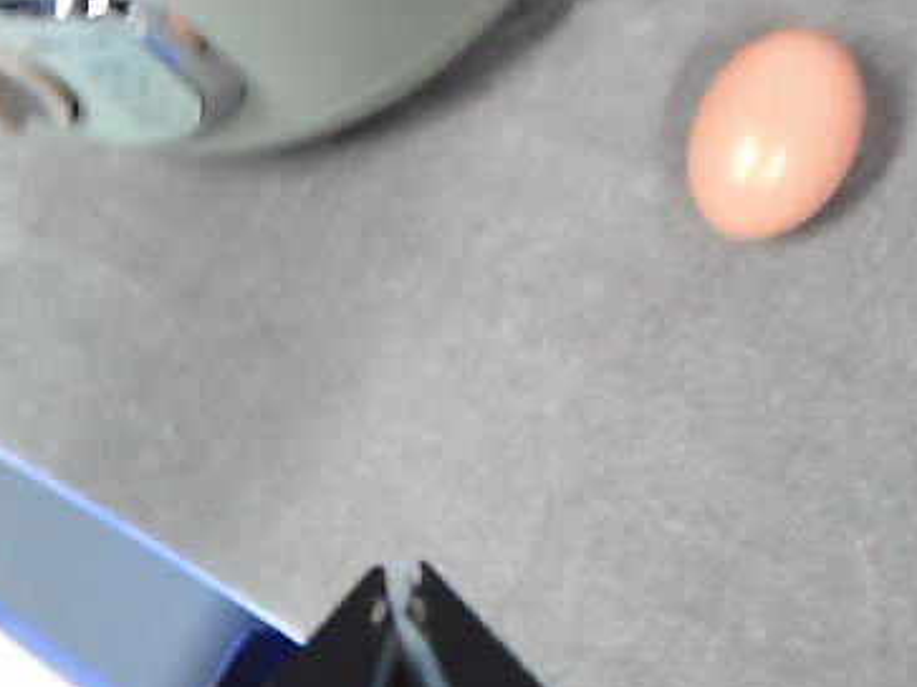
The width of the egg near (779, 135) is 4.4 cm.
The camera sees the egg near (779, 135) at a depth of 30.1 cm.
